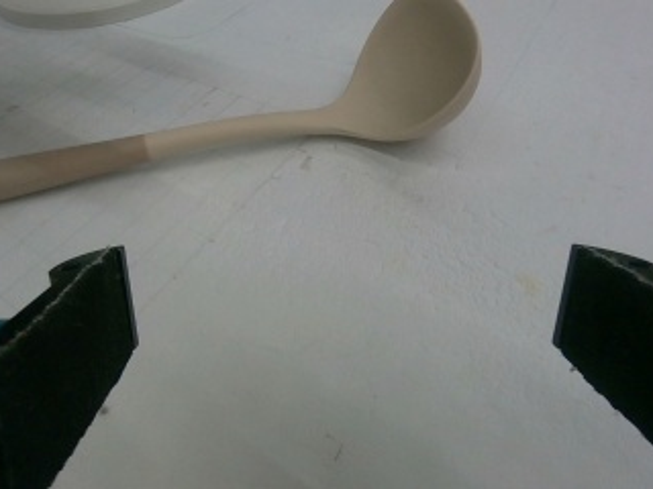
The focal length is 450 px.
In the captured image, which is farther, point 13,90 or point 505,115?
point 13,90

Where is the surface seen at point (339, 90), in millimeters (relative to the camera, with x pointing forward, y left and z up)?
(267, -8, 93)

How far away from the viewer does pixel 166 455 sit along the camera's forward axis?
0.457ft

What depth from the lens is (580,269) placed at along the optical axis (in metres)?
0.090

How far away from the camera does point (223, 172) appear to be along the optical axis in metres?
0.226

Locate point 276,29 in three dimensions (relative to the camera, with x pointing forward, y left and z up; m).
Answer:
(0.319, 0.037, 0.156)

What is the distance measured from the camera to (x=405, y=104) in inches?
9.01

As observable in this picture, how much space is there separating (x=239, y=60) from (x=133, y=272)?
17.5 centimetres

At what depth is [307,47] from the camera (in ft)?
0.986

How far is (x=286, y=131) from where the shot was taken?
0.764ft

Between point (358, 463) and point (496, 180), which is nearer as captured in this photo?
point (358, 463)

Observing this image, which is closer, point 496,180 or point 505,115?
point 496,180

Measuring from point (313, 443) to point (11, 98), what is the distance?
0.957ft

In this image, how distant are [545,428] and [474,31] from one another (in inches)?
6.19

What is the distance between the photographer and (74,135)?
0.821ft

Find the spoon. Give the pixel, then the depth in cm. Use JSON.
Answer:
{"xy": [213, 127], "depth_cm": 22.6}

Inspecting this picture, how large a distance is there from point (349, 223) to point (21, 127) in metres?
0.213

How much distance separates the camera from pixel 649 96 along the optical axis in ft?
0.827
